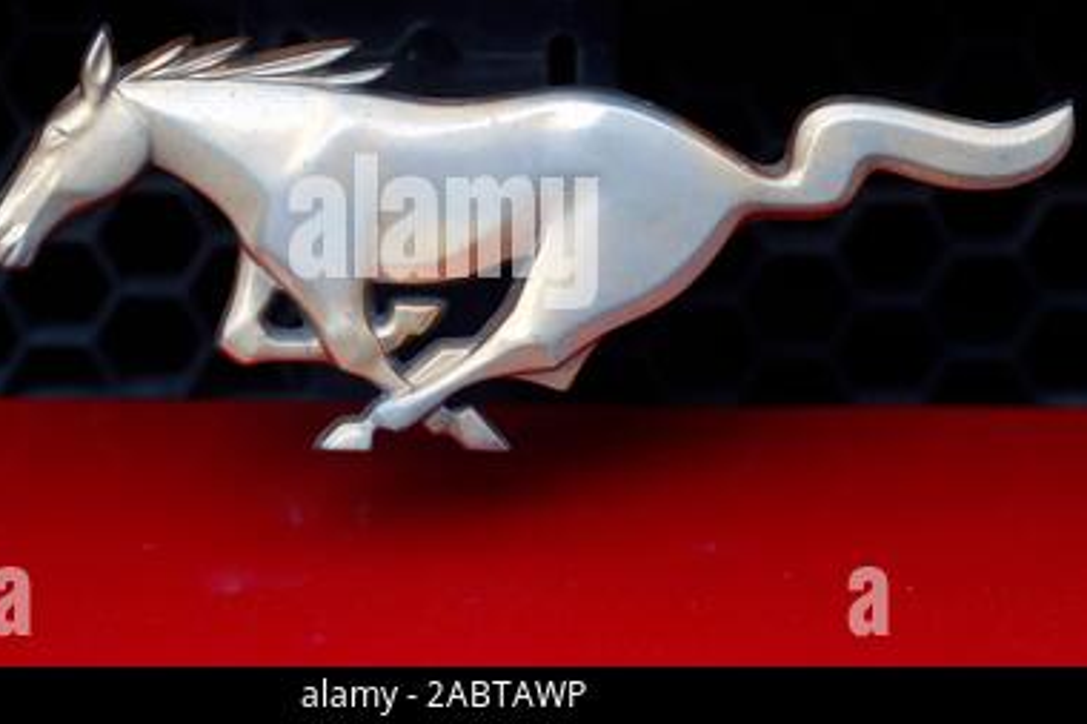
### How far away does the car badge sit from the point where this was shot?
53.9 cm

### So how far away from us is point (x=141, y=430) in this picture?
60.7 cm

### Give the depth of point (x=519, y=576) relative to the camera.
54.9 cm

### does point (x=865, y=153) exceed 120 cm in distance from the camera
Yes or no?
no

